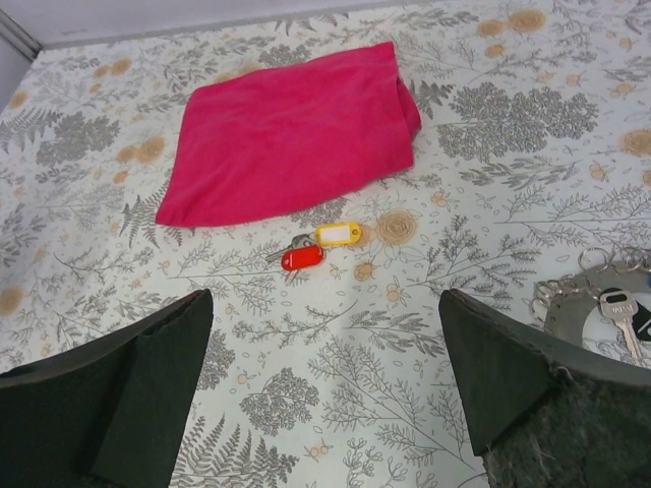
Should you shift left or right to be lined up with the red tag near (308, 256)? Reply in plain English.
With respect to the fingers, the red tag near (308, 256) is located on the left.
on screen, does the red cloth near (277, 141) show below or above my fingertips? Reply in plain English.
The red cloth near (277, 141) appears above the fingertips in the image.
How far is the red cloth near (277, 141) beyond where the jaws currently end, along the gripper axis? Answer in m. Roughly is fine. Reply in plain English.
The axial distance from the jaws to the red cloth near (277, 141) is 0.31 metres.
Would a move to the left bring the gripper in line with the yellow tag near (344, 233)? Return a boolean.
false
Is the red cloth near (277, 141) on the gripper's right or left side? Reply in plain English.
The red cloth near (277, 141) is positioned to the gripper's left.
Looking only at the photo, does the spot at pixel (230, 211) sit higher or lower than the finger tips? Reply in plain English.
The spot at pixel (230, 211) is higher in the photo.
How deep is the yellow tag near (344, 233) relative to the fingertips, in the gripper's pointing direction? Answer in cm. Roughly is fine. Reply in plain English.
The axial distance from the jaws to the yellow tag near (344, 233) is 19 centimetres.
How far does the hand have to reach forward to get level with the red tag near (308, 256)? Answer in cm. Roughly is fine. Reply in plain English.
The axial distance from the jaws to the red tag near (308, 256) is 17 centimetres.
